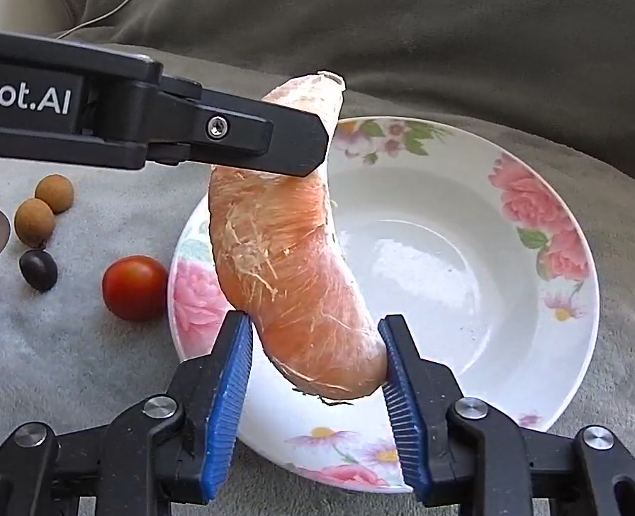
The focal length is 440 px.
Quick one: pixel 395,492 or pixel 612,324, which is farther out from the camera? pixel 612,324
Which of the two, pixel 3,103 or pixel 439,347, is further from the camera? pixel 439,347
Which of pixel 61,289 or pixel 319,511 is the shorter distance from the camera? pixel 319,511
